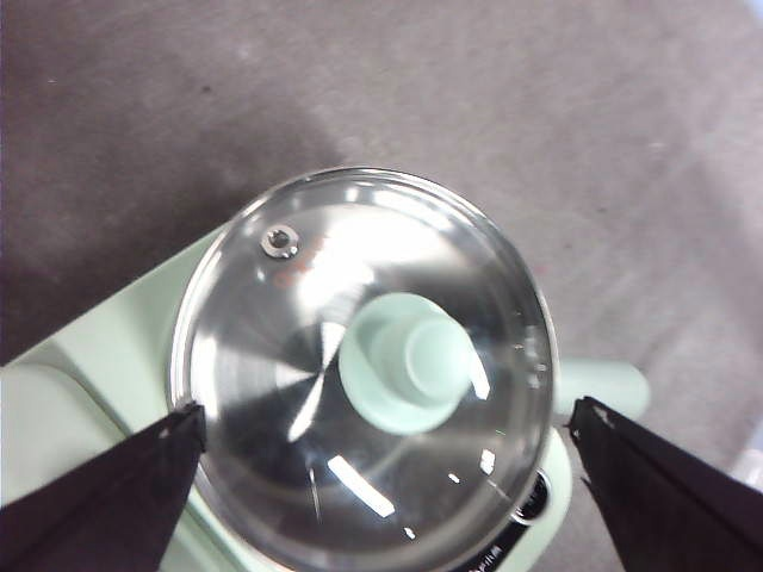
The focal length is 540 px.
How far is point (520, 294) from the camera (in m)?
0.23
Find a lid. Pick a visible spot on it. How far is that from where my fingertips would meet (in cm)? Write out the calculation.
Where the fingertips would meet: pixel (394, 416), depth ≈ 12.3 cm
Lid: pixel (364, 370), depth ≈ 18.3 cm
Forward = object depth - fingertip depth = 18.3 - 12.3 = 6.0 cm
Right of the fingertips ≈ -1.0 cm
Down from the fingertips ≈ -0.1 cm
Total distance = sqrt(forward^2 + right^2 + down^2) = sqrt(6.0^2 + (-1.0)^2 + (-0.1)^2) = 6.1 cm
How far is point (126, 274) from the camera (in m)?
0.31
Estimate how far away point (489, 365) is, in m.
0.23
